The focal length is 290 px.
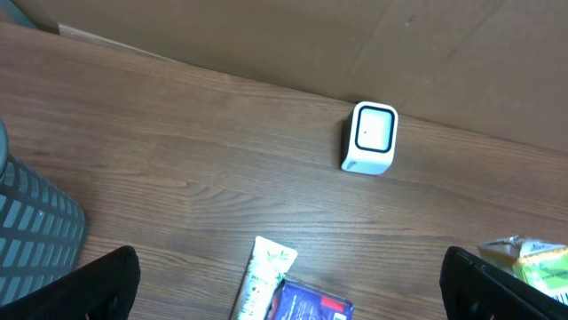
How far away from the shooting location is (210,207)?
0.53 metres

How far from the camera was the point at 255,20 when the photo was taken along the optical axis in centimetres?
50.6

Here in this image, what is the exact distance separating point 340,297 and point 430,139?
406 millimetres

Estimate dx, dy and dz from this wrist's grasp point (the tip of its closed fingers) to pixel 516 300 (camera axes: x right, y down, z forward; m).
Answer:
(0.051, -0.003, -0.033)

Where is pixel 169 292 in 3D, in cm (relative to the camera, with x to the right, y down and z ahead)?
(-19.1, 21.5, 46.7)

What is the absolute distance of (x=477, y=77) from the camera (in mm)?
528

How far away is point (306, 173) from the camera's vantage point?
57.8cm

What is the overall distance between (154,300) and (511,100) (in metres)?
0.75

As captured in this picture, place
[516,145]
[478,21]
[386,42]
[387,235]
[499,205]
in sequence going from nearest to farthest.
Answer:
[478,21] < [386,42] < [387,235] < [499,205] < [516,145]

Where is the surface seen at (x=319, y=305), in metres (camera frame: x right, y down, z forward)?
(0.052, 0.222, 0.441)

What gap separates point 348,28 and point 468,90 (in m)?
0.28

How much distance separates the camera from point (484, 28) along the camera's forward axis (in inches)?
17.15

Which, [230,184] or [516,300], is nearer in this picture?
[516,300]

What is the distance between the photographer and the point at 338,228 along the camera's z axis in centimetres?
54.8

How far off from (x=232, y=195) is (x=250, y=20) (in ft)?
1.03

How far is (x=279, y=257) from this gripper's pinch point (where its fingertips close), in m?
0.42

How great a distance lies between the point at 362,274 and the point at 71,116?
0.62 metres

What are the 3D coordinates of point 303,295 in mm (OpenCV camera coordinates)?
(28, 208, 443)

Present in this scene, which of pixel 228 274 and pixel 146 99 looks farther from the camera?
pixel 146 99

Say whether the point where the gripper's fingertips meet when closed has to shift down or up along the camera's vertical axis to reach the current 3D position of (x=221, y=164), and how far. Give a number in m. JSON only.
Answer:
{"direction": "up", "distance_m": 0.028}

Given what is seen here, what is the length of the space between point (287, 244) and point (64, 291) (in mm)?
476

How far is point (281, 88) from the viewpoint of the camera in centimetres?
64.1

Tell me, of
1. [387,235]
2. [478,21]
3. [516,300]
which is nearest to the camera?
[516,300]

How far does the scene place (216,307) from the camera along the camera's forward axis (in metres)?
0.47

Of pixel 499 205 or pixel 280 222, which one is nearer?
pixel 280 222

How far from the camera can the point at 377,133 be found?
54.6 centimetres

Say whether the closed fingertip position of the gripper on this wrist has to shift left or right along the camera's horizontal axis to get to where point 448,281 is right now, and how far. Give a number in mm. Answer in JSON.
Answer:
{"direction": "right", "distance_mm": 48}
